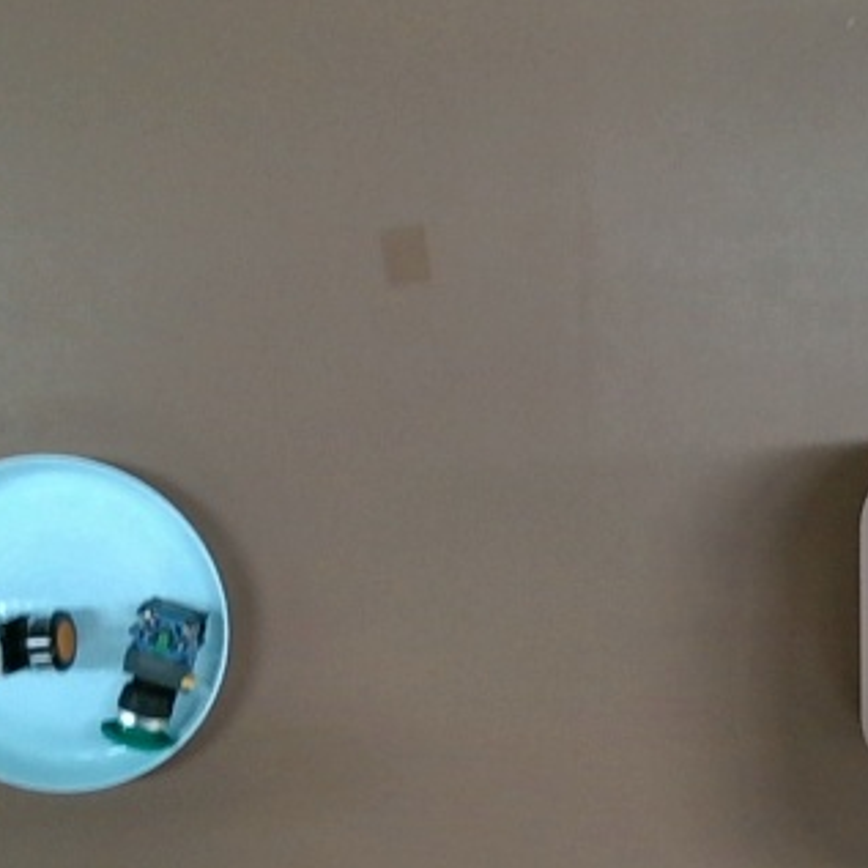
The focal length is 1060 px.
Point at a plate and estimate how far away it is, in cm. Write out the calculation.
Pixel: (31, 535)
Edge pixels: (54, 455), (54, 789)
Size in pixels = 789 - 455 = 334 px
Actual size: about 18.4 cm
Depth = focal length * actual size / size in pixels = 1060 * 18.4 / 334 = 58.4 cm
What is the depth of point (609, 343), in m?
0.573
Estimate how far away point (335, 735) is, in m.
0.603
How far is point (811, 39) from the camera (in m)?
0.551
